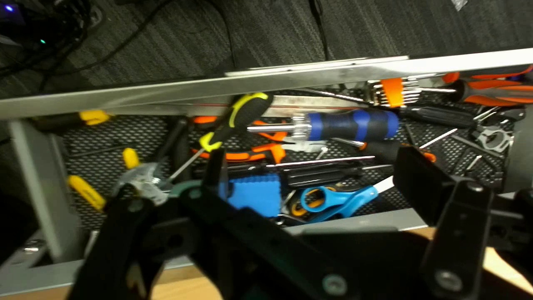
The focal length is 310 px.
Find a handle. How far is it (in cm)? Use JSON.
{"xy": [369, 124], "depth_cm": 40.9}
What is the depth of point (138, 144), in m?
0.407
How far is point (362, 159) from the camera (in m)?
0.446
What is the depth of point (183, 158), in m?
0.394
